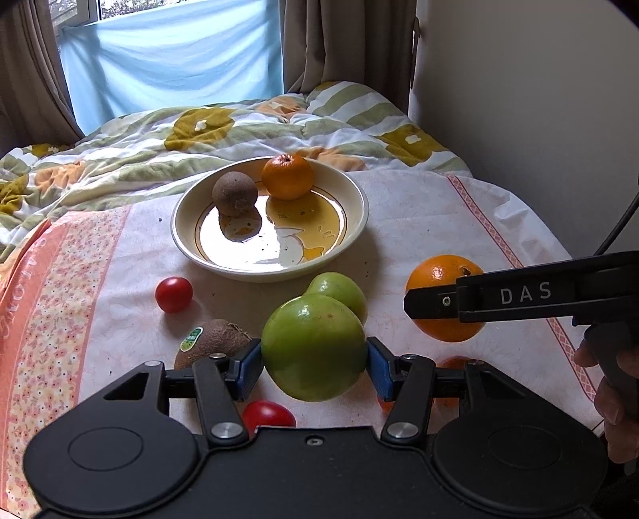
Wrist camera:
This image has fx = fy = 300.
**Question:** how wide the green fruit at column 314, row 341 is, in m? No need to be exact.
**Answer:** My estimate is 0.05 meters.

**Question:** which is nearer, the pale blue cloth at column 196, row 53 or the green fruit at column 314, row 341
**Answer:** It looks like the green fruit is nearer.

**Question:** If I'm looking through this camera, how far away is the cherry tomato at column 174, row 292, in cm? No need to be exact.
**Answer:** It's roughly 23 centimeters from the lens.

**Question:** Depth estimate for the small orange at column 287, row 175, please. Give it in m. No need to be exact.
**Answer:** That's 0.31 meters.

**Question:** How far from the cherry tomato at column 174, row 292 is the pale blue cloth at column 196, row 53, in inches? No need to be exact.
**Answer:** approx 58 inches

